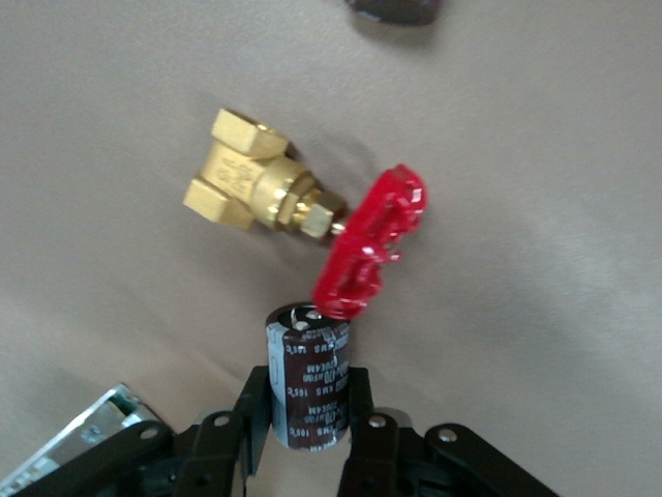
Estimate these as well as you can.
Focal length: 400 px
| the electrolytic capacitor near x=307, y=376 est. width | 1 inch |
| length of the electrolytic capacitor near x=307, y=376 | 2 inches |
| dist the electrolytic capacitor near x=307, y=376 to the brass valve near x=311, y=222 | 2 inches |
